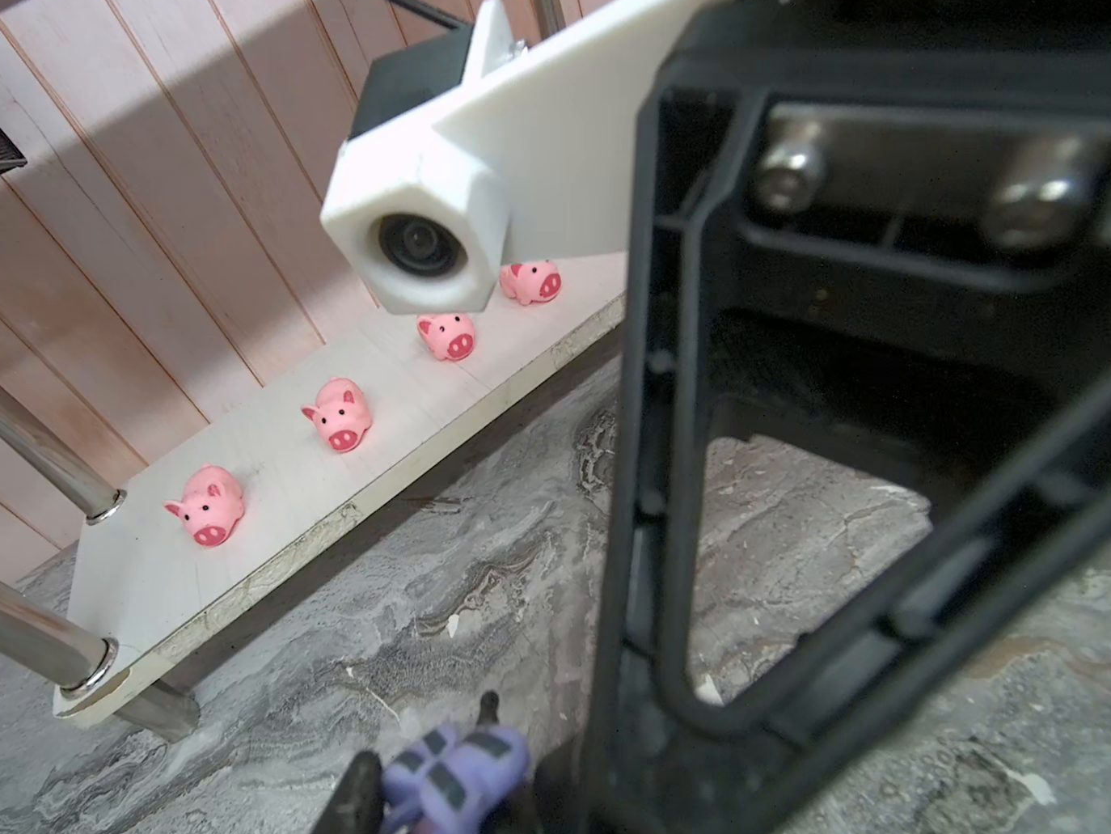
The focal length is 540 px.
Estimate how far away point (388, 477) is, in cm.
28.8
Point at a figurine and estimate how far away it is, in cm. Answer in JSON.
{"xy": [212, 506], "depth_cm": 29.3}
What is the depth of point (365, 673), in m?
0.286
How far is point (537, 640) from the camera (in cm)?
26.0
